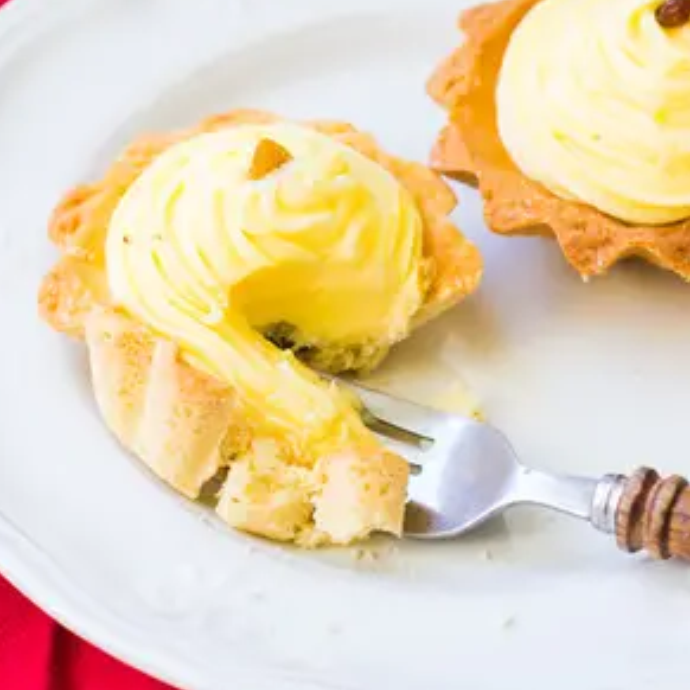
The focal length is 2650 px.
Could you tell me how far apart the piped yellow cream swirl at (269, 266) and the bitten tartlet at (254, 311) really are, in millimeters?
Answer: around 13 mm
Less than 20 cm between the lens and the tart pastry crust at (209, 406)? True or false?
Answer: false
